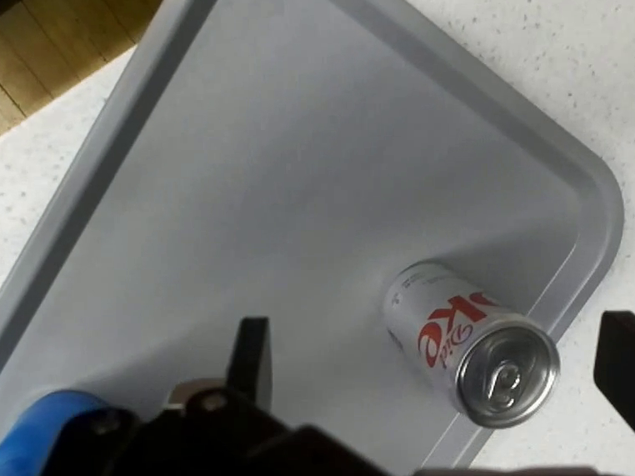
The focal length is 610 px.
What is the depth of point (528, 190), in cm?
37.7
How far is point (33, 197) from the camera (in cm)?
31.8
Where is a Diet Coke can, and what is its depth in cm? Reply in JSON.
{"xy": [478, 348], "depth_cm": 27.8}
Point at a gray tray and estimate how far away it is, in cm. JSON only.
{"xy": [312, 152], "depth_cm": 34.0}
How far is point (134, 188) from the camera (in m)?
0.324
